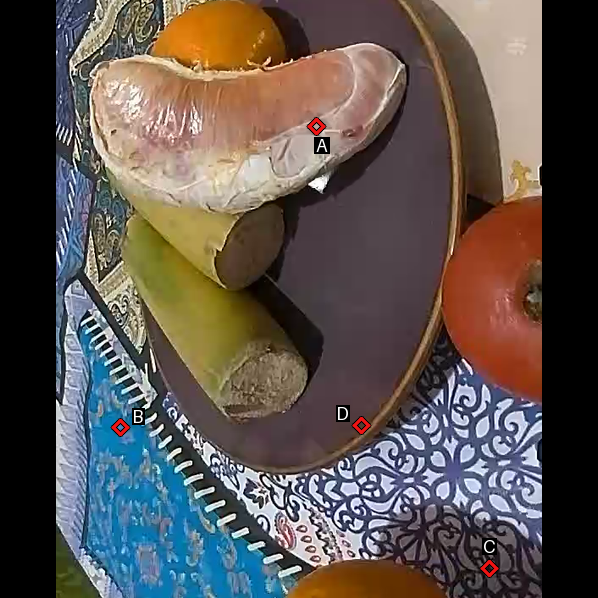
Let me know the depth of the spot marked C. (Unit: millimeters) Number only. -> 149
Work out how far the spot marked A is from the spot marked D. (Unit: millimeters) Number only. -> 90
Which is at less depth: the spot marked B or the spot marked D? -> spot marked D
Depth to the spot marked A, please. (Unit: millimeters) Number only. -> 147
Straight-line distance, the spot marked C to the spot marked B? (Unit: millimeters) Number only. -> 283
